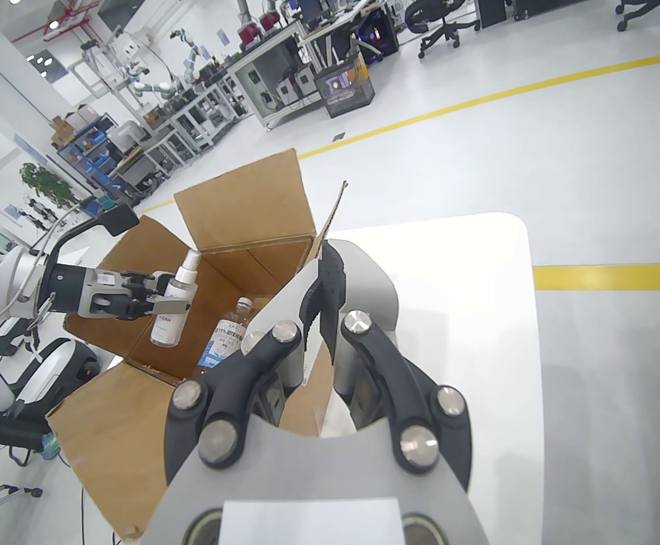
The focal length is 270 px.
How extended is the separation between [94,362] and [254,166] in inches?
94.60

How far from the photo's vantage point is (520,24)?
2.252 meters

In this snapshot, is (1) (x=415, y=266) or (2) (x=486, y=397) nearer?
(2) (x=486, y=397)

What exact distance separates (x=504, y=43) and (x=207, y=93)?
395.0cm

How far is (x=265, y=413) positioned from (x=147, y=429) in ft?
0.956

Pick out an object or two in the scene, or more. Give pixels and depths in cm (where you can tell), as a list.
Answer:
- box (239, 200): 41.7 cm
- water bottle (226, 332)
- spray bottle (183, 274): 37.5 cm

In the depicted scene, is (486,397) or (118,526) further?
(486,397)

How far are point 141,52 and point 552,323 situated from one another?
630.5 cm

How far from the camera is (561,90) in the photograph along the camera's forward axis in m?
1.480

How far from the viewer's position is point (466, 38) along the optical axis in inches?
102.63

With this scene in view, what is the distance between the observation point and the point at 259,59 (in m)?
2.946

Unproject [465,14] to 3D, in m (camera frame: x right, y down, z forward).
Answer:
(1.554, -2.952, 2.719)

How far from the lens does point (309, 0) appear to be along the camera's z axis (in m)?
2.501

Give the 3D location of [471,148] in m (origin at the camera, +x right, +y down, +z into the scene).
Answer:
(0.849, -0.743, 1.546)

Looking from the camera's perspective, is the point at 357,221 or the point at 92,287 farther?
the point at 357,221

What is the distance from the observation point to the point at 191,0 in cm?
392.8

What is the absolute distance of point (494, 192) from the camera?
4.207 ft

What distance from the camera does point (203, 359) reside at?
47.4 centimetres
